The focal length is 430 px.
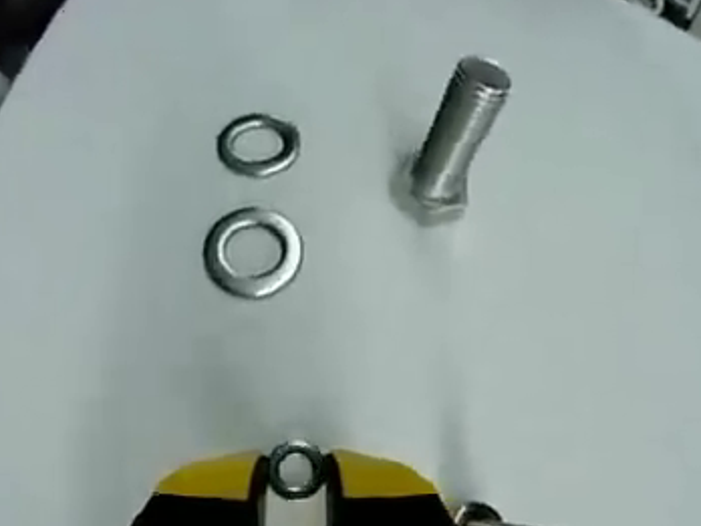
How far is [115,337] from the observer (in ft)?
0.423

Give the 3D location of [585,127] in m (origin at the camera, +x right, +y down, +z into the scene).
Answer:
(0.150, -0.083, 0.230)

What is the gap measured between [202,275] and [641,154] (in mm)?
280

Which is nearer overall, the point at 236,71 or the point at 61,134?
the point at 61,134

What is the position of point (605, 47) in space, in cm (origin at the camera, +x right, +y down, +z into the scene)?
(24.4, -19.4, 30.5)

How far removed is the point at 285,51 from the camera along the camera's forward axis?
211mm

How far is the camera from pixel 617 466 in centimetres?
13.8

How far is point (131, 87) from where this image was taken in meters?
0.184

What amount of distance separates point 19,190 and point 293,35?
17.0cm

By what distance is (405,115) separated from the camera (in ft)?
0.657

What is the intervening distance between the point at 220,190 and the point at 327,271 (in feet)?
0.178

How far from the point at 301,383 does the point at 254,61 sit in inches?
6.50

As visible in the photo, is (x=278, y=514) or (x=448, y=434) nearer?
(x=278, y=514)

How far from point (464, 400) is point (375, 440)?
0.115 ft

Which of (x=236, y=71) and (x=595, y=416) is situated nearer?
(x=595, y=416)

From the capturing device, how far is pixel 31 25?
0.502 m

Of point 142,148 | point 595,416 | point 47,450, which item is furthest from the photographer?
point 142,148

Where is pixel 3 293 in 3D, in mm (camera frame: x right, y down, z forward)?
(-135, 12, 126)

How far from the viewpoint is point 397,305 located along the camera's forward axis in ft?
0.503

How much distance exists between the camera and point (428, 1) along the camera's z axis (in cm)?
26.8

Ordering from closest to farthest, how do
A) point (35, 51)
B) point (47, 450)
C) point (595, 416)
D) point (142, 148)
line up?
point (47, 450)
point (595, 416)
point (142, 148)
point (35, 51)

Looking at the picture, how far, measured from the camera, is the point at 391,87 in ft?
0.687

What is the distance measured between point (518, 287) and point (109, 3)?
307 millimetres
